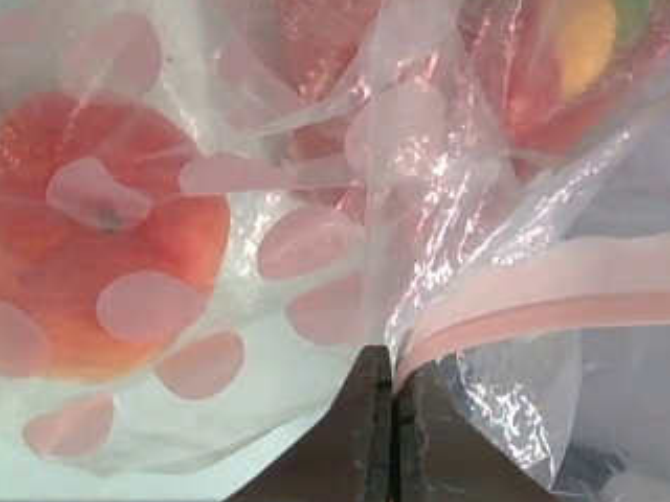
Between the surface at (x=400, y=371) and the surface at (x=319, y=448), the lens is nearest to the surface at (x=319, y=448).
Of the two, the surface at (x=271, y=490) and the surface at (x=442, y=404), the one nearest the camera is the surface at (x=271, y=490).
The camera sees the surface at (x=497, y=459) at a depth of 3.5 inches.
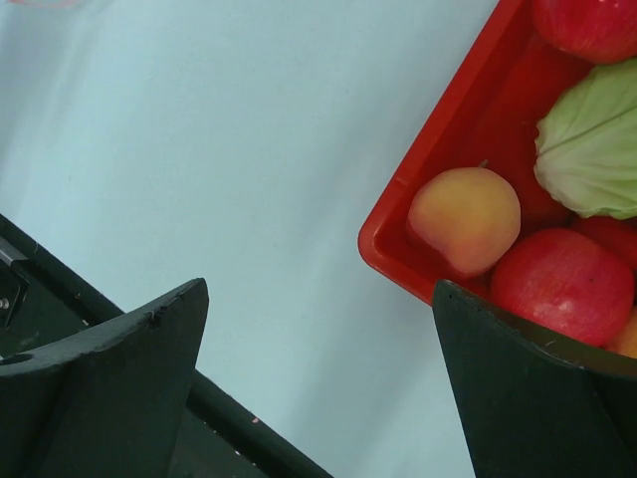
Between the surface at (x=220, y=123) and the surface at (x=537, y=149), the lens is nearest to the surface at (x=537, y=149).
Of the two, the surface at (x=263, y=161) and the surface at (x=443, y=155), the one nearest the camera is the surface at (x=443, y=155).
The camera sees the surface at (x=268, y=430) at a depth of 15.0 inches.
